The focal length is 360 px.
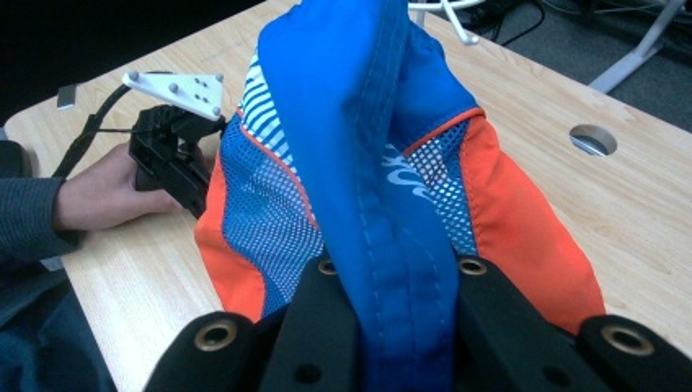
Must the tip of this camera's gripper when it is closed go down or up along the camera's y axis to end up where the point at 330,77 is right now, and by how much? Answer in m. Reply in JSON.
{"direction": "up", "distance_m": 0.034}

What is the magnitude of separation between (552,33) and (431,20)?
54.95 inches

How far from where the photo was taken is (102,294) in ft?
1.070

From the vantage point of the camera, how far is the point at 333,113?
3.02 inches

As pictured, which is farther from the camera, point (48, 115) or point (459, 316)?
point (48, 115)

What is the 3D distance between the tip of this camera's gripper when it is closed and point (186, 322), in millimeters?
266

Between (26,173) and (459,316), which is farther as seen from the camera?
(26,173)

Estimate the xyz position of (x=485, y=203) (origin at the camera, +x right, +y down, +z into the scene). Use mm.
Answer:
(42, 2, 105)

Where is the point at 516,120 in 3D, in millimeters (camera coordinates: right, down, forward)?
(209, -92, 433)

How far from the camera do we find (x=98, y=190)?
1.084 ft

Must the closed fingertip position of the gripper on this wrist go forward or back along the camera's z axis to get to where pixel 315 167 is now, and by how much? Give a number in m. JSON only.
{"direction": "back", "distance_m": 0.036}

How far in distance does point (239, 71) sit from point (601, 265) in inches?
19.53

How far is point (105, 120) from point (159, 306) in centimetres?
29.6

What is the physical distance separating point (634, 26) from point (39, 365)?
2.236 m

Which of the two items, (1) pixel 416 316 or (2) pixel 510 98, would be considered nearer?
(1) pixel 416 316

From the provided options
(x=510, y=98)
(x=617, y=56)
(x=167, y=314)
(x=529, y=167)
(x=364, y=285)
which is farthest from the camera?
(x=617, y=56)

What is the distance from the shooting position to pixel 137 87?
250 millimetres

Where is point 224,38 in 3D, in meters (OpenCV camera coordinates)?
(-0.195, -0.253, 0.568)

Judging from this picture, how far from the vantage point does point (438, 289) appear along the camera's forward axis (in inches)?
2.70

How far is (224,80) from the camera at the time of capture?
50.2 cm

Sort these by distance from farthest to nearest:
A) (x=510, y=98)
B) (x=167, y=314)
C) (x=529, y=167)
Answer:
(x=510, y=98), (x=529, y=167), (x=167, y=314)

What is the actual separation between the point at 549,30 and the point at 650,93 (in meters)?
0.525

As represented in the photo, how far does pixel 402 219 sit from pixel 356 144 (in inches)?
0.74

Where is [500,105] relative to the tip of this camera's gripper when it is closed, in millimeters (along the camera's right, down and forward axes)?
(187, -121, 335)

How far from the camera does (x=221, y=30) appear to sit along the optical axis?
1.910ft

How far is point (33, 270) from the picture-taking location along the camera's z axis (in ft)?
1.296

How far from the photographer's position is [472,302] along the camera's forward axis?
6.6cm
